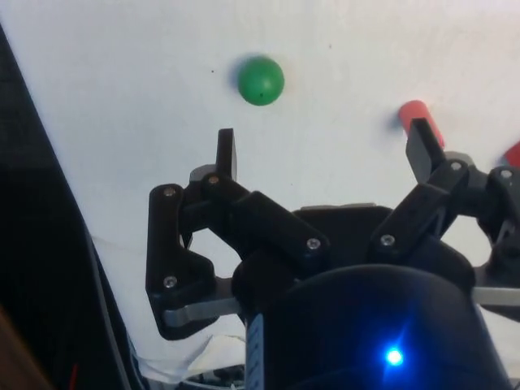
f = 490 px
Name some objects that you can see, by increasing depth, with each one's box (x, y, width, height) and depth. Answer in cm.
1. green ball: [238, 57, 46, 49]; 44.3 cm
2. red block: [398, 100, 46, 49]; 50.1 cm

